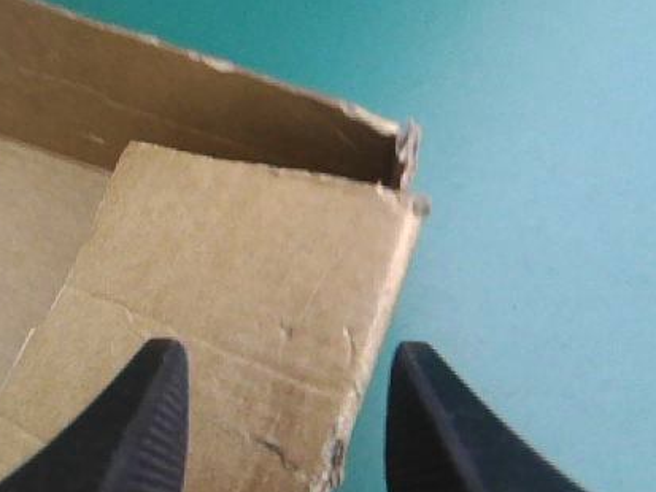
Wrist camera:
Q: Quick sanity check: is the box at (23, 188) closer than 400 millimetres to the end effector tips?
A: yep
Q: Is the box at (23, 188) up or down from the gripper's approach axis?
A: down
